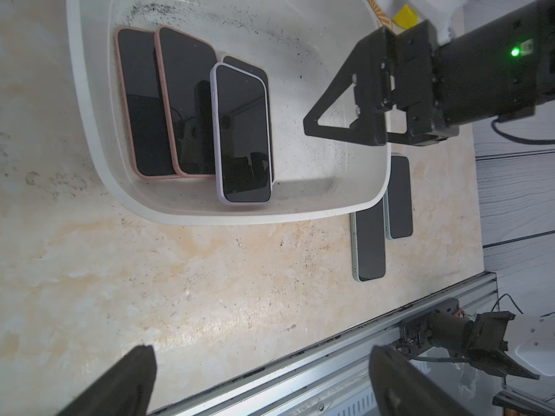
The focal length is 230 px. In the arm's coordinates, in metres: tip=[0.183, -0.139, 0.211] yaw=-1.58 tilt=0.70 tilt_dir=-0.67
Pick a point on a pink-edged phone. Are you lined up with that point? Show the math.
Pink-edged phone: at (135, 41)
Spot straight below the gripper: (176, 273)
Error right in the picture ≈ -0.048 m
Error up in the picture ≈ 0.229 m
Picture right, in the arm's axes = (cos(yaw), sin(yaw)) = (cos(-1.58), sin(-1.58)) = (-0.009, -1.000)
Picture up, in the arm's axes = (-sin(yaw), cos(yaw)) = (1.000, -0.009)
Move = error right · picture right + error up · picture up = -0.048 · (-0.009, -1.000) + 0.229 · (1.000, -0.009) = (0.229, 0.046) m
Goal = tip + move = (0.183, -0.139) + (0.229, 0.046) = (0.412, -0.093) m
Length of the move = √(0.229² + 0.046²) = 0.234 m
Lined up (within 0.02 m)? 0.234 ≥ 0.02, so no
